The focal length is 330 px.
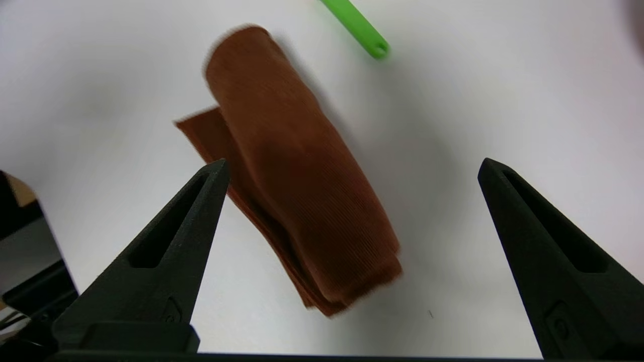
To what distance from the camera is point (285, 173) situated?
17.6cm

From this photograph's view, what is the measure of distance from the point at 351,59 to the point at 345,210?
0.132 m

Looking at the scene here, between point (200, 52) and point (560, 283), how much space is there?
267 millimetres

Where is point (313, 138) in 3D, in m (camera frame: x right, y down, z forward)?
(-0.006, -0.024, 0.178)

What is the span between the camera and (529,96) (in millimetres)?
230

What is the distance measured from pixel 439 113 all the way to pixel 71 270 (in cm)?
28.3

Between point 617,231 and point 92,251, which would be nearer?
point 617,231

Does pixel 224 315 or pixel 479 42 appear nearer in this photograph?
pixel 224 315

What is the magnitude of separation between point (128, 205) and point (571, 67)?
0.335m

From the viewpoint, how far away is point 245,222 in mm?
226

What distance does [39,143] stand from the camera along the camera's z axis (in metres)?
0.250

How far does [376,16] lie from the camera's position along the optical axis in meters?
0.250

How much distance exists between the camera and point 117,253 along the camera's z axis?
228mm

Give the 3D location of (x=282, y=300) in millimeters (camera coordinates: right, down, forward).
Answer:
(-28, 78, 214)

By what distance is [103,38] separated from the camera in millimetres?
264

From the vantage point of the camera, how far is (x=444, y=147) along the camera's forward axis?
0.745ft

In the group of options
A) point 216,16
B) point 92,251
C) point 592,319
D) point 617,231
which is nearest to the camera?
point 592,319

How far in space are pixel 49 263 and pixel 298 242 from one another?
32.0 cm

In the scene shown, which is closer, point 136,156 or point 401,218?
point 401,218

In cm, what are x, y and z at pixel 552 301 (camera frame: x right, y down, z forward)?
(5.4, 2.8, 7.6)

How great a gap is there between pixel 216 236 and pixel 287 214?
0.078 metres

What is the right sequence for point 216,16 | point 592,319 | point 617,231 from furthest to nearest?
point 216,16, point 617,231, point 592,319

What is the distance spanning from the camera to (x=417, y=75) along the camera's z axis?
239mm
